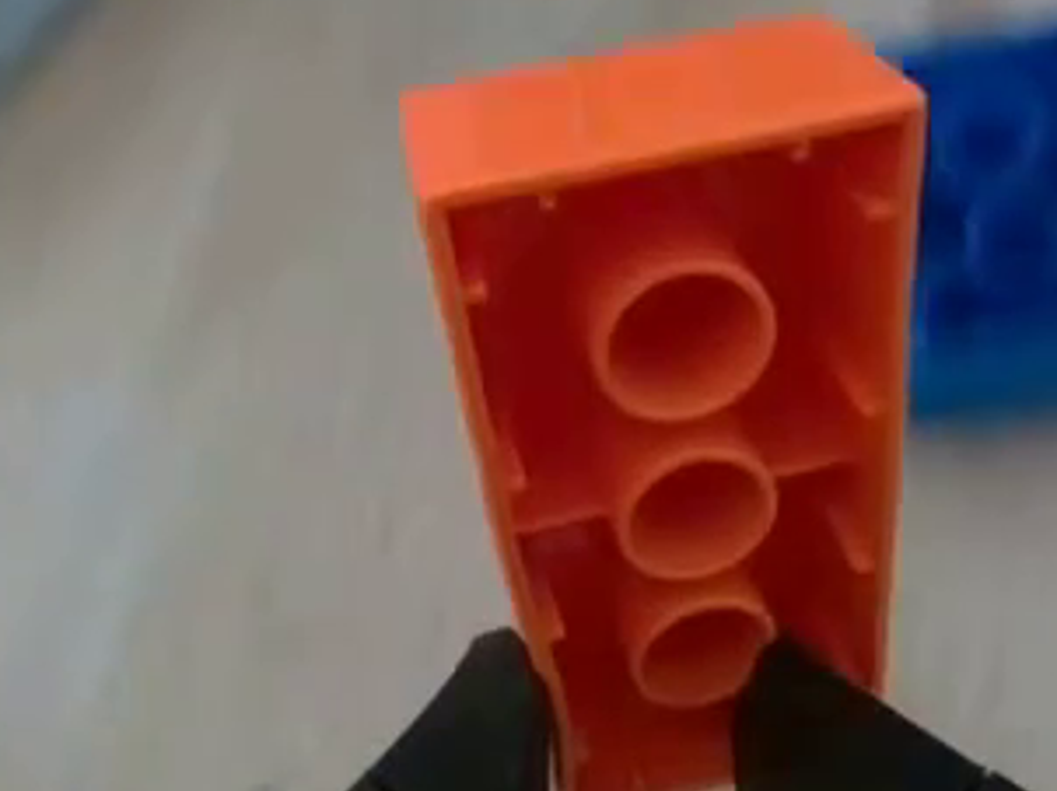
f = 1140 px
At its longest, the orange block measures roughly 2.0 inches.
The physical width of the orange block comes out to 1.3 inches.
